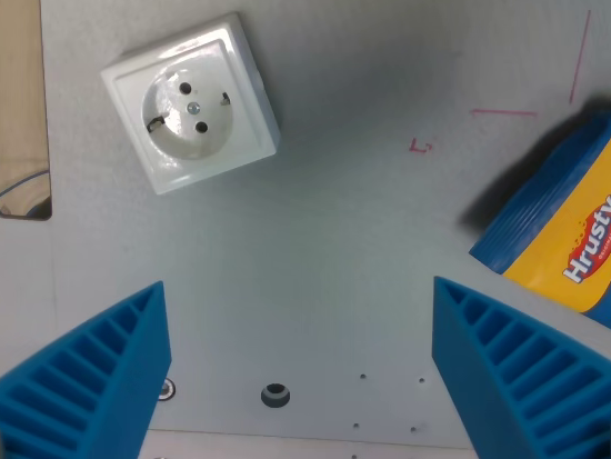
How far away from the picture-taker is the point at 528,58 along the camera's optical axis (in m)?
0.344

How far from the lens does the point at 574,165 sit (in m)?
0.333

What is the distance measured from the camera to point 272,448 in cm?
42.5

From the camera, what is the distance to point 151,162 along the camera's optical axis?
308 mm

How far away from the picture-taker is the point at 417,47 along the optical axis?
0.340 meters

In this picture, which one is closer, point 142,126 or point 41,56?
point 142,126

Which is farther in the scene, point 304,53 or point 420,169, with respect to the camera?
point 420,169

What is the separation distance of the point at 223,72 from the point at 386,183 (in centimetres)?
11.5

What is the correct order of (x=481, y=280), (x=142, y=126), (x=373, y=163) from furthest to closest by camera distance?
1. (x=481, y=280)
2. (x=373, y=163)
3. (x=142, y=126)

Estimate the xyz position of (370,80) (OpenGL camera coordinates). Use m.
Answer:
(0.033, 0.076, -0.345)

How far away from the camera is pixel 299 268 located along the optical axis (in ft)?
1.254

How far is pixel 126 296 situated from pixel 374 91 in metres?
0.181

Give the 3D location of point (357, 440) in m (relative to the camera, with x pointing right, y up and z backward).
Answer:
(0.033, -0.134, -0.425)

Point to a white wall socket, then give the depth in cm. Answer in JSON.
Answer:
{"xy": [192, 100], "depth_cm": 31.1}

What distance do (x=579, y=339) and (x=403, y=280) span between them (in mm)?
113

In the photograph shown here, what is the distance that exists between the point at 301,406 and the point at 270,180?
0.482ft

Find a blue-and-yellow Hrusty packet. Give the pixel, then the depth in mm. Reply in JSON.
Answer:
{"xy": [579, 219], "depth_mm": 340}

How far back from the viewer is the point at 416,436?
0.424 m

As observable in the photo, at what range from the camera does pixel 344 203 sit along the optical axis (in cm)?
36.9
